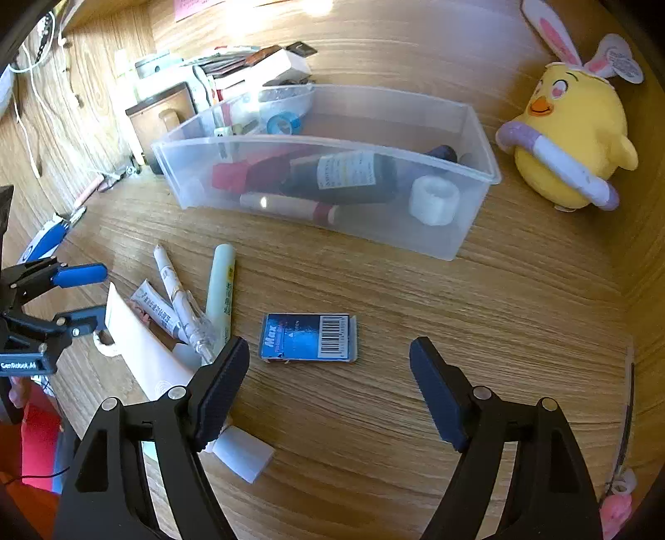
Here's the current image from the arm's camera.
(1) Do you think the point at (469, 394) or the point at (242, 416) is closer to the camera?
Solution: The point at (469, 394).
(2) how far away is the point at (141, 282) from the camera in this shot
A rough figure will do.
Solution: 7 inches from the camera.
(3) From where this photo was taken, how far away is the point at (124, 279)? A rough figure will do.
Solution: That's 7 inches.
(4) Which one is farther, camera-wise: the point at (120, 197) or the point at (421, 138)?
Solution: The point at (120, 197).
